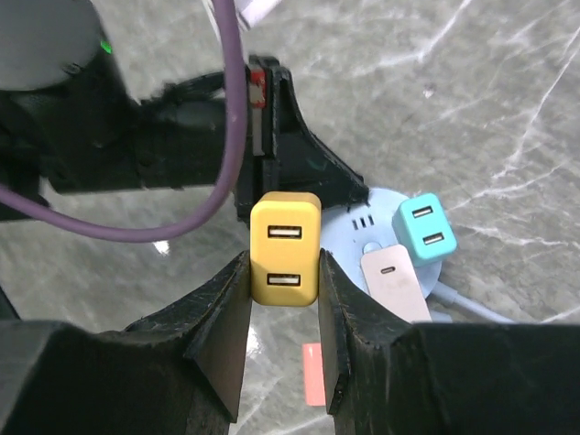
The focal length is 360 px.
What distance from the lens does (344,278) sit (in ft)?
0.364

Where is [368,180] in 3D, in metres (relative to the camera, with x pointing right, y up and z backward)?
(0.069, 0.032, -0.313)

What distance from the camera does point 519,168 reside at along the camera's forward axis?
29.3 centimetres

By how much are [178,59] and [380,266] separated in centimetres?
31.6

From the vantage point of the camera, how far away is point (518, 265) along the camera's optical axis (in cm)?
27.4

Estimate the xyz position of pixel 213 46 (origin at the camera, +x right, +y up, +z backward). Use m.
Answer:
(-0.081, 0.182, -0.381)

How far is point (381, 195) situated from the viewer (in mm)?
276

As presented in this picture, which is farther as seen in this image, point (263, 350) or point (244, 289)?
point (263, 350)

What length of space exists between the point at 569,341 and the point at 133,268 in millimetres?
345

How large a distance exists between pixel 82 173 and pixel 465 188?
276mm

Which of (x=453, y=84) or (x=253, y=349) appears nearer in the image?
(x=253, y=349)

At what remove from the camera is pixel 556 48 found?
31.3 centimetres

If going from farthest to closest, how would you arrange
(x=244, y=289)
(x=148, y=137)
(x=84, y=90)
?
(x=148, y=137), (x=84, y=90), (x=244, y=289)

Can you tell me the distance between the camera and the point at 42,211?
17.5 cm

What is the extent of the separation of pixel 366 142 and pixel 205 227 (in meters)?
0.164

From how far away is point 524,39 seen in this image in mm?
321

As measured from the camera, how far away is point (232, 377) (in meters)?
0.095

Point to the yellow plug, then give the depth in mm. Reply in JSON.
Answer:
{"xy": [285, 245], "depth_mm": 129}
